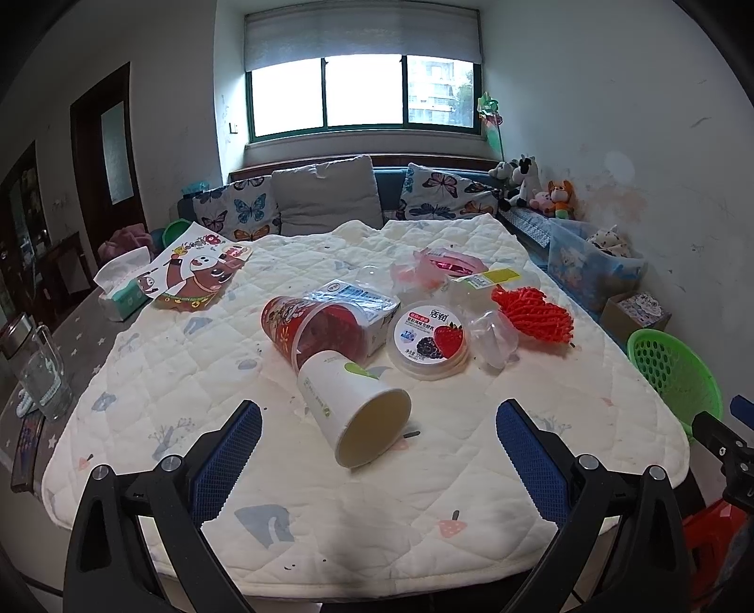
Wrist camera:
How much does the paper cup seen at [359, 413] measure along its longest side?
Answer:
9.7 centimeters
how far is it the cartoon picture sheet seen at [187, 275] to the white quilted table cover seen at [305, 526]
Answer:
49.9 centimeters
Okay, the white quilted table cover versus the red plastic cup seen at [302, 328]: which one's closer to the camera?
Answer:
The white quilted table cover
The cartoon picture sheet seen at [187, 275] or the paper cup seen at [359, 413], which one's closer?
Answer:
The paper cup
